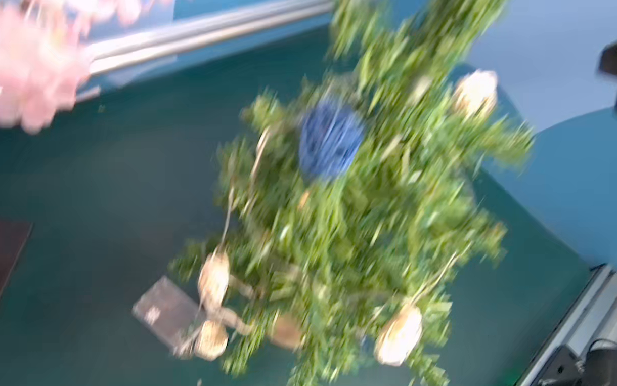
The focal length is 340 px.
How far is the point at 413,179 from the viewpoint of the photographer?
0.615 feet

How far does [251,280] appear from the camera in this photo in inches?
9.63

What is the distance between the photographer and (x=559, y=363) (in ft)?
1.614

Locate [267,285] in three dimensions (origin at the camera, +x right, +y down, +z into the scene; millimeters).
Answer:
(-28, 59, 221)

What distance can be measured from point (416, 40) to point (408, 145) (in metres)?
0.047

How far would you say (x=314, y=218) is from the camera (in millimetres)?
169

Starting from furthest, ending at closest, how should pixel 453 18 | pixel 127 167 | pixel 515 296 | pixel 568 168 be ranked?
pixel 568 168, pixel 515 296, pixel 127 167, pixel 453 18

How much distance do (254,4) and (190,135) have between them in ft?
0.899

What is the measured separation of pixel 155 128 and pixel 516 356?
634 millimetres

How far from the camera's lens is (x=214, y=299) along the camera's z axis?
229 millimetres

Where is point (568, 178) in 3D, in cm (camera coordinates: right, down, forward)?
(45.2, -2.0, 61.4)

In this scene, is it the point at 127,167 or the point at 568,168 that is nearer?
the point at 127,167

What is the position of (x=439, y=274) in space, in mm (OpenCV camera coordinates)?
(79, 48, 206)

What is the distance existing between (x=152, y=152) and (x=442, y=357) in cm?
50.3

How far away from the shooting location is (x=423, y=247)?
0.197 meters

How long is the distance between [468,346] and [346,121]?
458mm

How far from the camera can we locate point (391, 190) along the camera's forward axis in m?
0.187

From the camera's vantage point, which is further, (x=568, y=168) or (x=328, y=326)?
(x=568, y=168)

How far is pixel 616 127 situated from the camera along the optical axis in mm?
543

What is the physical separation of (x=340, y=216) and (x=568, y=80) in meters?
0.572

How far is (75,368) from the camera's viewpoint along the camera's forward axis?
346 mm

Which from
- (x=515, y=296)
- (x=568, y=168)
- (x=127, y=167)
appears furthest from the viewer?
(x=568, y=168)

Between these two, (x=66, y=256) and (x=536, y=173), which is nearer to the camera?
(x=66, y=256)
